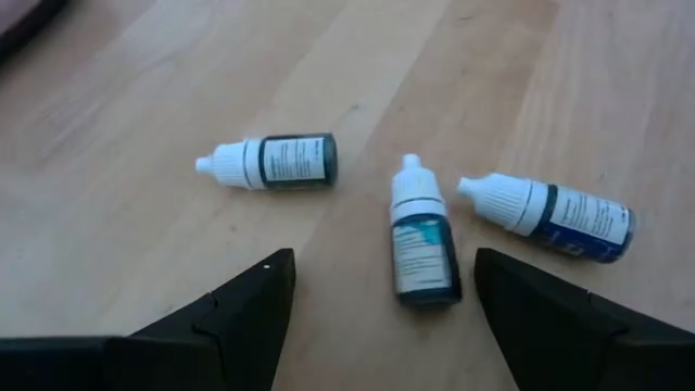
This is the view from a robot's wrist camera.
distance from camera to the white bottle located at [580, 223] - 0.10m
